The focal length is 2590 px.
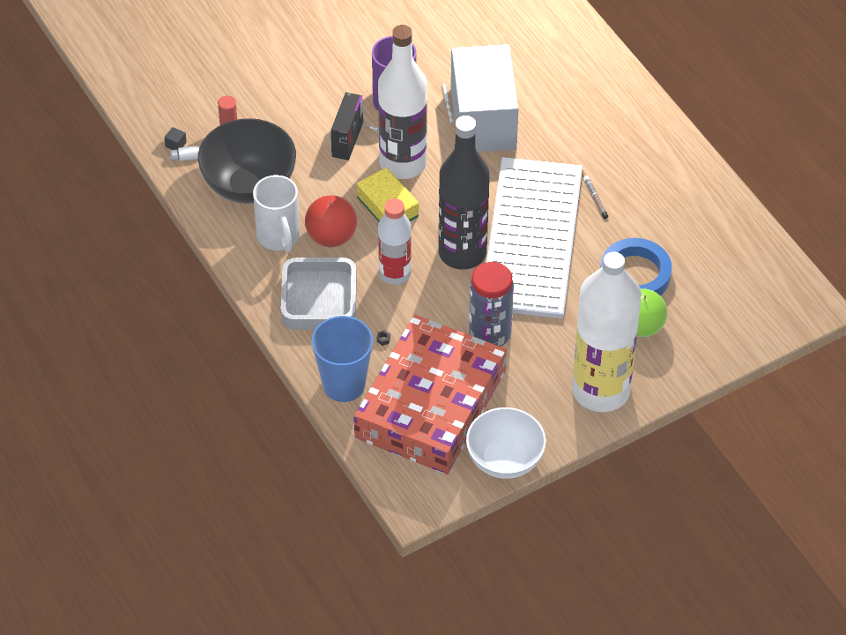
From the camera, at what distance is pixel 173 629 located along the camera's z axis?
4562 mm

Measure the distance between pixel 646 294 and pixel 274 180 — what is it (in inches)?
23.75

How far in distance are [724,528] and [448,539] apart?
0.502 metres

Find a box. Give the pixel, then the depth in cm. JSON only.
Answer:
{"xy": [346, 126], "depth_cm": 411.3}

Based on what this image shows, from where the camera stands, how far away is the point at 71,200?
16.889 ft

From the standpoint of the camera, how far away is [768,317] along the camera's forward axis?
3972mm

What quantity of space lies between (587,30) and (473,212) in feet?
1.835

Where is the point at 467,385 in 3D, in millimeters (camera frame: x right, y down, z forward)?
(66, 101, 3820)

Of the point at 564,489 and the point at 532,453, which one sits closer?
the point at 532,453

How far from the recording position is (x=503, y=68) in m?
4.144

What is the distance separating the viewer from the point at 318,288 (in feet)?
13.118

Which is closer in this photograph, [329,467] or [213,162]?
[213,162]

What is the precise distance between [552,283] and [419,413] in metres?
0.344

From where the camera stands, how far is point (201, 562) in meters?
4.645

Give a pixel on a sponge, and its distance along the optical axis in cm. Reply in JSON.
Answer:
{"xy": [383, 191], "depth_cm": 407.1}

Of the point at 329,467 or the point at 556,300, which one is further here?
the point at 329,467

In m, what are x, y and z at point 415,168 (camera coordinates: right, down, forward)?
(-0.012, -0.237, 4.124)

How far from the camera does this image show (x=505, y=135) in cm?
414.2

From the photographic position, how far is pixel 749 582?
4623mm
